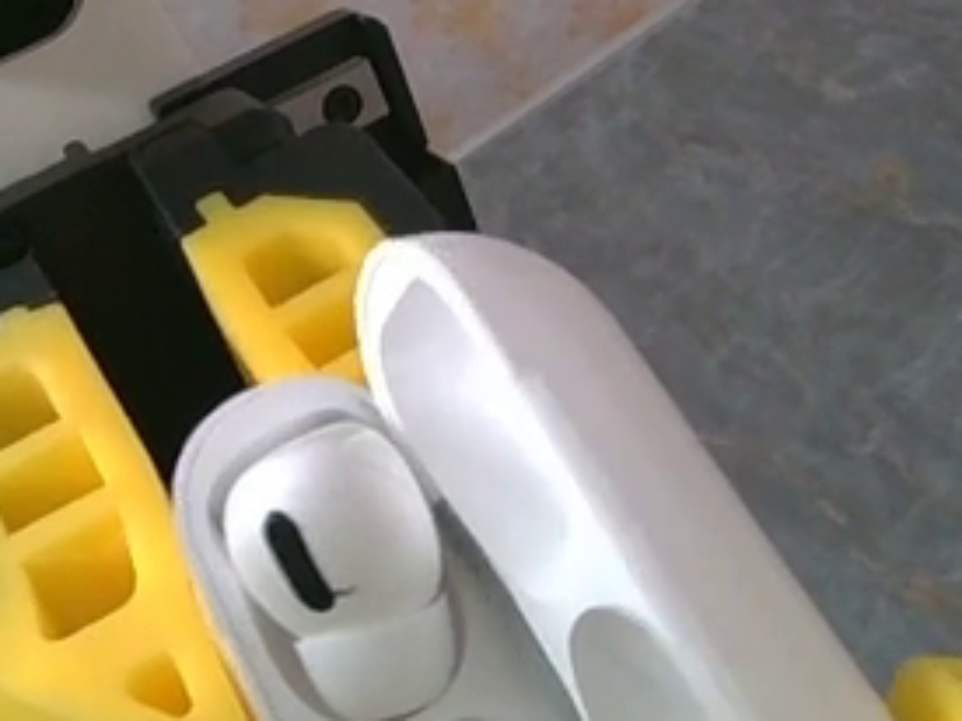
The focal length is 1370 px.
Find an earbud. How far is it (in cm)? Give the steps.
Location: (327, 519)
Opposite edges: (277, 452), (436, 690)
Apparent span = sqrt((436 - 277)**2 + (690 - 452)**2) = 286 px
Actual span ~ 2.1 cm
Distance from the camera = focal length * actual span / apparent span = 1370 * 2.1 / 286 = 10.1 cm
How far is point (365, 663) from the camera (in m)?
0.10
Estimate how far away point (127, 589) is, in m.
0.13
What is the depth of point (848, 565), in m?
0.44
